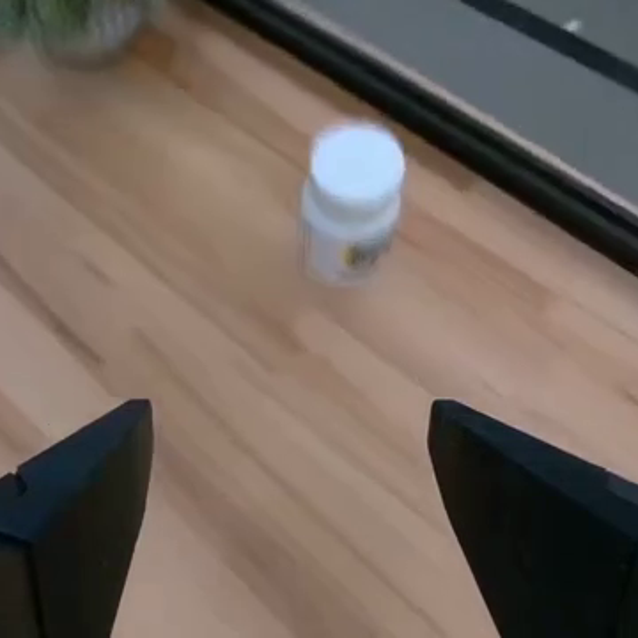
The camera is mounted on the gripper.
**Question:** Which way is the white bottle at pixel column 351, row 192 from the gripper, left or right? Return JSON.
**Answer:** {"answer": "right"}

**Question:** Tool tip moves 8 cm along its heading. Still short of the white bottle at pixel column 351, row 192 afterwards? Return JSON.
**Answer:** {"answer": true}

